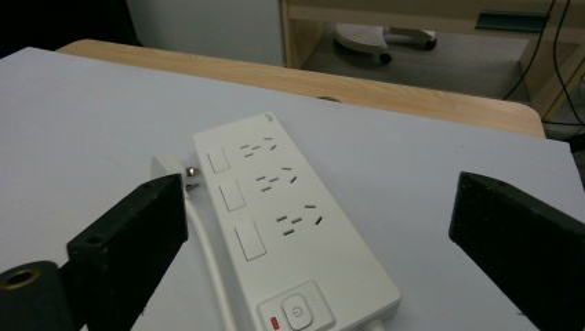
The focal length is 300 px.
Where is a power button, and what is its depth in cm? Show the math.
Pixel: (295, 306)
Endpoints: (287, 317), (307, 307)
Size in pixels = √((307 - 287)² + (317 - 307)²) = 22 px
Real size ≈ 1.2 cm
Distance = focal length · real size / size in pixels = 300 · 1.2 / 22 = 16.4 cm
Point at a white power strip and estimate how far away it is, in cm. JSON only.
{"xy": [318, 286], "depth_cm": 17.9}
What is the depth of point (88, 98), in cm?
39.8
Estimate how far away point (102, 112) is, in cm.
37.3
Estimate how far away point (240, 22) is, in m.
1.426
